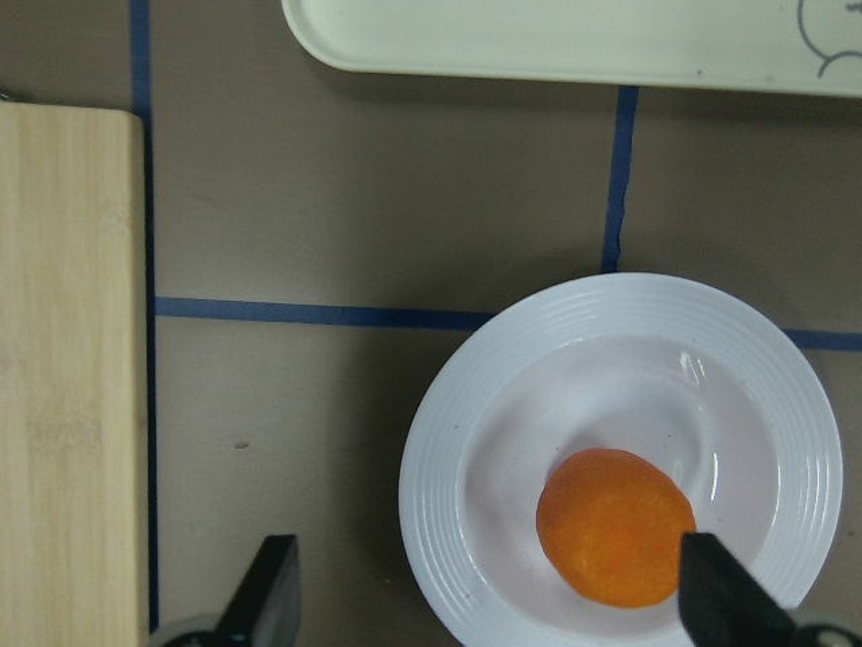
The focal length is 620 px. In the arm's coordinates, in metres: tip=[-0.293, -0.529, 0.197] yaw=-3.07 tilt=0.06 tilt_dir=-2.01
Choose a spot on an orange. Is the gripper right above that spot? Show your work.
Orange: pixel (612, 515)
Going straight down, the gripper lands at: (453, 425)
Offset right in the picture ≈ 0.067 m
Offset up in the picture ≈ -0.035 m
Picture right, in the arm's axes = (cos(yaw), sin(yaw)) = (cos(-3.07), sin(-3.07)) = (-0.997, -0.072)
Picture up, in the arm's axes = (-sin(yaw), cos(yaw)) = (0.072, -0.997)
Move = offset right * picture right + offset up * picture up = 0.067 * (-0.997, -0.072) + (-0.035) * (0.072, -0.997) = (-0.069, 0.030) m
Goal = tip + move = (-0.293, -0.529) + (-0.069, 0.030) = (-0.362, -0.499) m
Length of the move = sqrt((-0.069)^2 + 0.030^2) = 0.075 m
Lined up (within 0.02 m)? 0.075 >= 0.02, so no
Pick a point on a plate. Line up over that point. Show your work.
Plate: pixel (656, 367)
Going straight down, the gripper lands at: (453, 425)
Offset right in the picture ≈ 0.104 m
Offset up in the picture ≈ 0.024 m
Picture right, in the arm's axes = (cos(yaw), sin(yaw)) = (cos(-3.07), sin(-3.07)) = (-0.997, -0.072)
Picture up, in the arm's axes = (-sin(yaw), cos(yaw)) = (0.072, -0.997)
Move = offset right * picture right + offset up * picture up = 0.104 * (-0.997, -0.072) + 0.024 * (0.072, -0.997) = (-0.102, -0.031) m
Goal = tip + move = (-0.293, -0.529) + (-0.102, -0.031) = (-0.395, -0.560) m
Length of the move = sqrt((-0.102)^2 + (-0.031)^2) = 0.107 m
Lined up before the move (within 0.02 m)? 0.107 >= 0.02, so no
